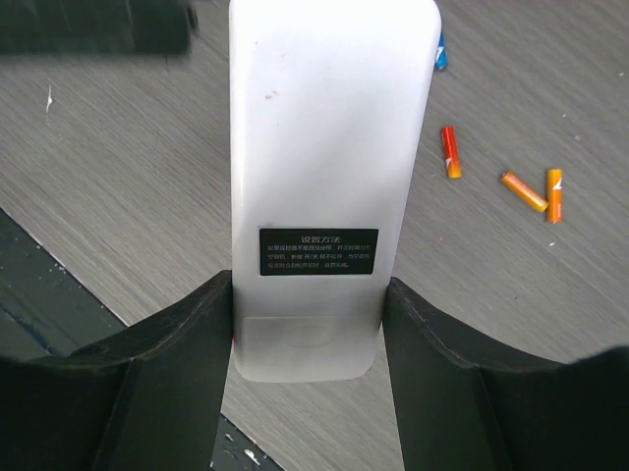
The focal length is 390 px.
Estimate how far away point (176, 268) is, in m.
0.33
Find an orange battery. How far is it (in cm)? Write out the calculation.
Location: (509, 179)
Opposite edges: (502, 173), (545, 208)
Size in pixels = √((545 - 502)² + (208 - 173)²) = 55 px
True size ≈ 4.4 cm
Depth = focal length · true size / size in pixels = 390 · 4.4 / 55 = 31.2 cm
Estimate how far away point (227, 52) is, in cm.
32.7
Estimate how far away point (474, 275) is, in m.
0.32
